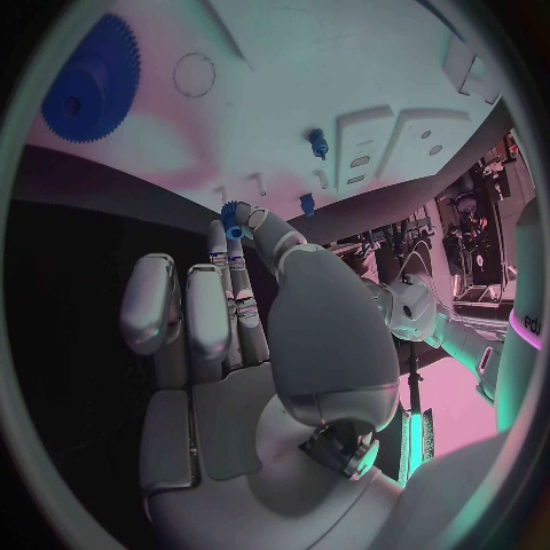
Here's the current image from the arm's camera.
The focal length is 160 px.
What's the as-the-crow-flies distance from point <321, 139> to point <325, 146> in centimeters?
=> 0.6 centimetres
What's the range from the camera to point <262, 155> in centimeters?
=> 12.7 centimetres
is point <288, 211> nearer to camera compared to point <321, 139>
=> no
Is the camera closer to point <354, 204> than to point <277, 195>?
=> no
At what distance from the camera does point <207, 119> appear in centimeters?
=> 8.0 centimetres
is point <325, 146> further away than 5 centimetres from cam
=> yes
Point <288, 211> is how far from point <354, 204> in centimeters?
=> 15.2 centimetres
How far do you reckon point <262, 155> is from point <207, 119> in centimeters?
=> 5.9 centimetres
